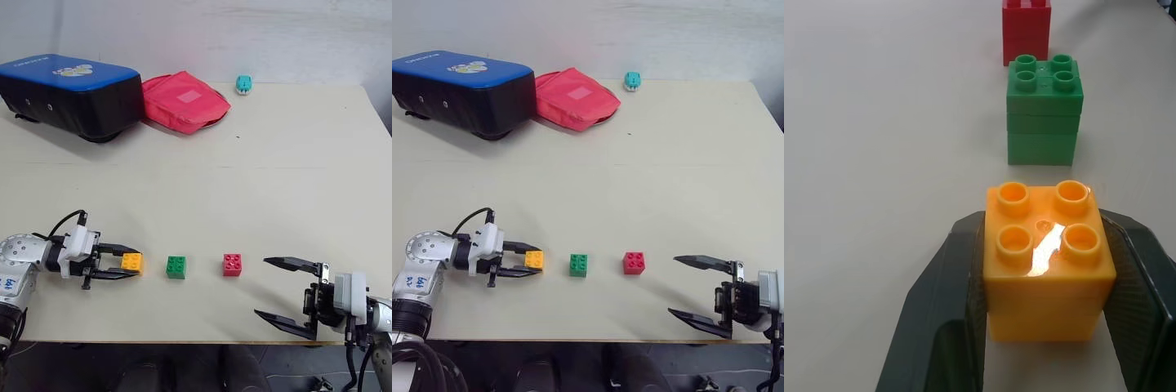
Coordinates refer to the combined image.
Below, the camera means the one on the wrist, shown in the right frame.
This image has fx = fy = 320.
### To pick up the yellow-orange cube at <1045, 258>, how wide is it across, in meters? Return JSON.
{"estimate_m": 0.03}

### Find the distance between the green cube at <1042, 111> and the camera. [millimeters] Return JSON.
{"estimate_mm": 130}

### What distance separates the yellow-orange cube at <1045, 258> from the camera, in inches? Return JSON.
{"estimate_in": 3}

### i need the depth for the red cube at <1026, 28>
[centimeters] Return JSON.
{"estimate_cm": 20}

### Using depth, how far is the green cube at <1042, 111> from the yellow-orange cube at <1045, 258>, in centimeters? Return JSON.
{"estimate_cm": 7}

